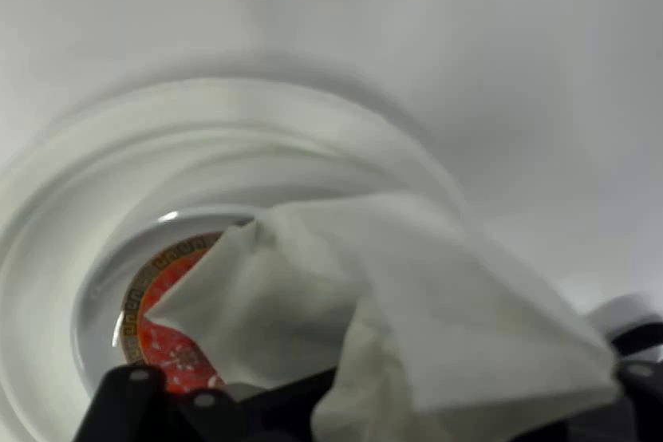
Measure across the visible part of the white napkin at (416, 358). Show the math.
True size ≈ 7.6 cm
Endpoints: (252, 221), (511, 437)
Size in pixels = √((511 − 252)² + (437 − 221)²) = 337 px
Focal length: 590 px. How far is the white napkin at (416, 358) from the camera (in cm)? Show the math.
Distance = focal length × true size / size in pixels = 590 × 7.6 / 337 = 13.3 cm
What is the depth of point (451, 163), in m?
0.16
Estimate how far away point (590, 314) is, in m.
0.18
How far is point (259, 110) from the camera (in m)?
0.14
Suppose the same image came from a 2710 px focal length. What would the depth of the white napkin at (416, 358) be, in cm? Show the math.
Distance = focal length × true size / size in pixels = 2710 × 7.6 / 337 = 61.1 cm
